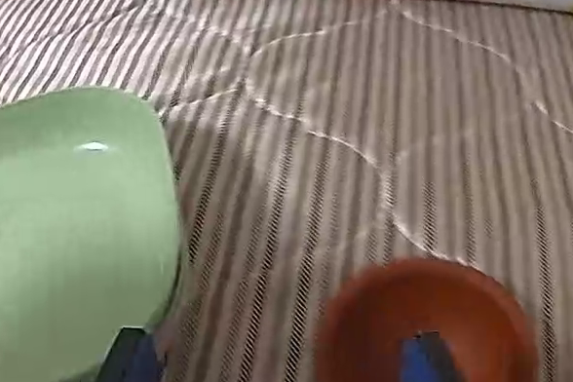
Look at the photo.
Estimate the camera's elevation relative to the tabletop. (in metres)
0.201
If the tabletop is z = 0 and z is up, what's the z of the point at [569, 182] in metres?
0.000
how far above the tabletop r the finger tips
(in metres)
0.077
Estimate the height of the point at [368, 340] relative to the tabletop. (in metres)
0.017
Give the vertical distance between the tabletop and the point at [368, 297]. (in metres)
0.025
